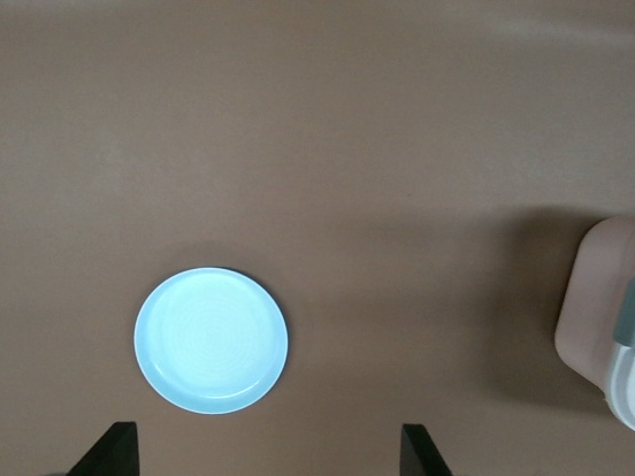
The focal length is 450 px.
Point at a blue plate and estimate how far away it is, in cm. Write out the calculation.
Pixel: (209, 339)
Edges: (134, 341), (288, 341)
Apparent size = 288 - 134 = 154 px
True size: about 18.8 cm
Depth = focal length * true size / apparent size = 450 * 18.8 / 154 = 54.9 cm
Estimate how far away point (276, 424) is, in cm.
58.1
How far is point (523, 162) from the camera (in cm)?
53.0
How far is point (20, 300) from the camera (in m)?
0.55
